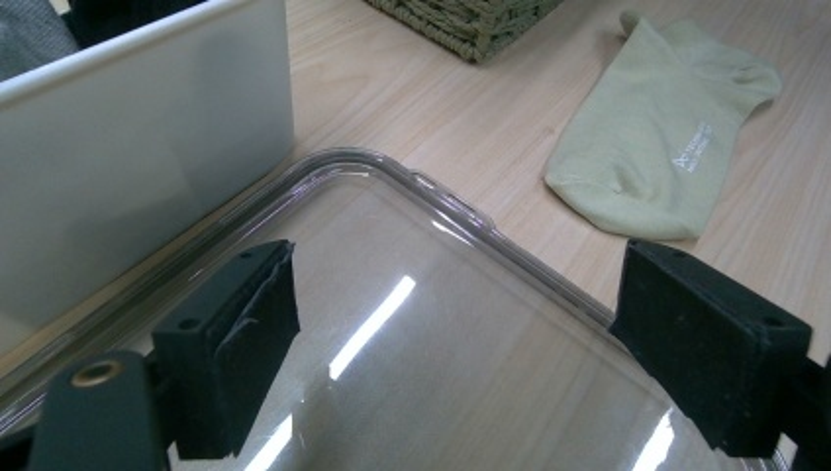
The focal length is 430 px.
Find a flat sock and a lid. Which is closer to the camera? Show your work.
Flat sock: at (665, 126), depth: about 21.9 cm
Lid: at (432, 193), depth: about 17.5 cm
Depths: 17.5 < 21.9
Answer: lid
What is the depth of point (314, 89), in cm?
20.2
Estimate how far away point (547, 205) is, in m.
0.183
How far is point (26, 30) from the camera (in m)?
0.103
